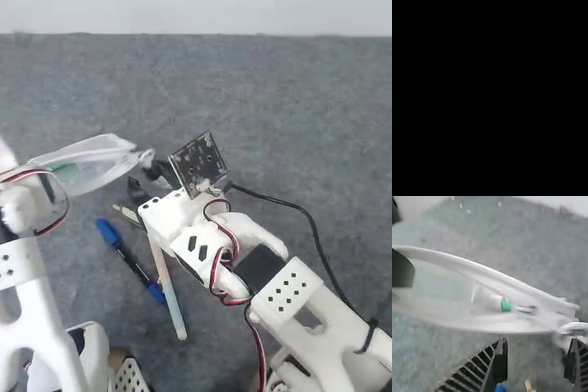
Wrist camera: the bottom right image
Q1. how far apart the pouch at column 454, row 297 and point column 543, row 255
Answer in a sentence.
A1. The actual distance between the pouch at column 454, row 297 and point column 543, row 255 is close to 25.9 cm.

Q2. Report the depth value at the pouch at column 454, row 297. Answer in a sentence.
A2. The camera sees the pouch at column 454, row 297 at a depth of 19.3 cm.

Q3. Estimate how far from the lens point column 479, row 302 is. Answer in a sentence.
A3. Point column 479, row 302 appears at a camera distance of 19.1 cm.

